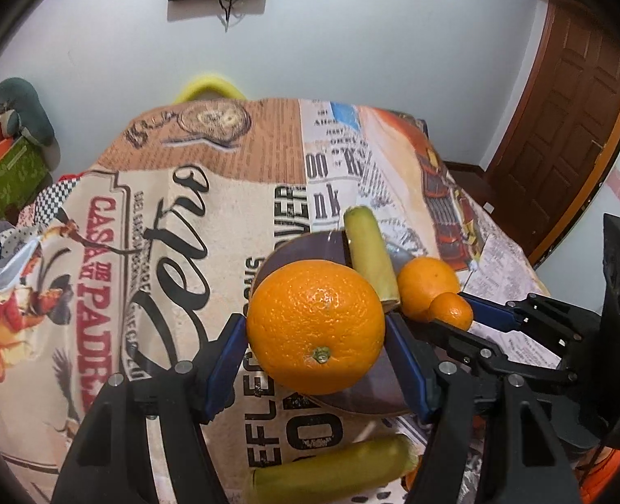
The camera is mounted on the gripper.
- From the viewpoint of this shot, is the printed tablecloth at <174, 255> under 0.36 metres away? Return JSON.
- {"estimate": true}
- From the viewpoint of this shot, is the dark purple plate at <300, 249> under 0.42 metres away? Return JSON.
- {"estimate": true}
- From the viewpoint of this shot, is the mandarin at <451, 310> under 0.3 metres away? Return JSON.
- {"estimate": true}
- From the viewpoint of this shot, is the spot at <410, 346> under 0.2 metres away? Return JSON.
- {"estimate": true}
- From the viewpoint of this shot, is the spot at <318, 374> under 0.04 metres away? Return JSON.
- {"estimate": false}
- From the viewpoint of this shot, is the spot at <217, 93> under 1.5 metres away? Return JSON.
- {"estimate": true}
